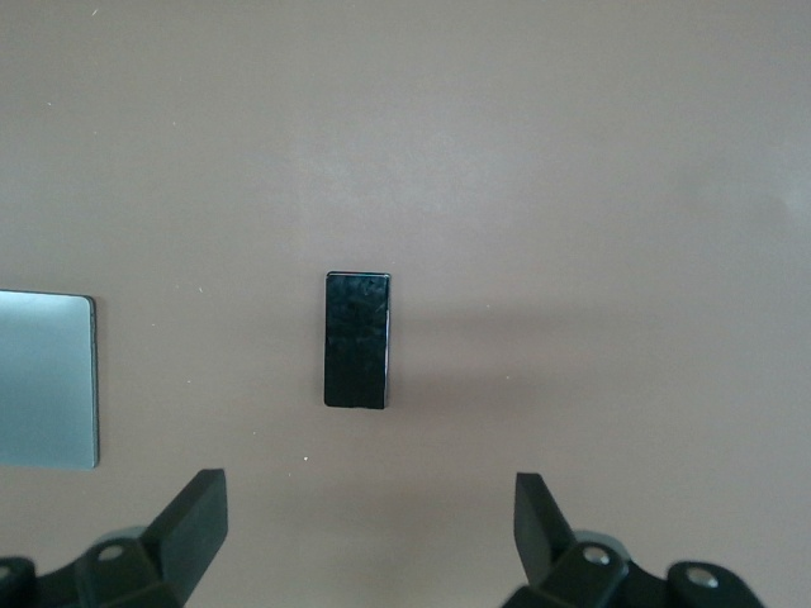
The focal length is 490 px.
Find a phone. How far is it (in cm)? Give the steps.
Position in the image: (356, 348)
Edge pixels: (355, 407), (358, 272)
Apparent size = √((358 − 355)² + (407 − 272)²) = 135 px
Physical size ≈ 15.5 cm
Depth = focal length × physical size ÷ apparent size = 490 × 15.5 ÷ 135 = 56.3 cm
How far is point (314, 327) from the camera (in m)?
0.57
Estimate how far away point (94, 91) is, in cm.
53.7
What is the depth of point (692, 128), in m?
0.53
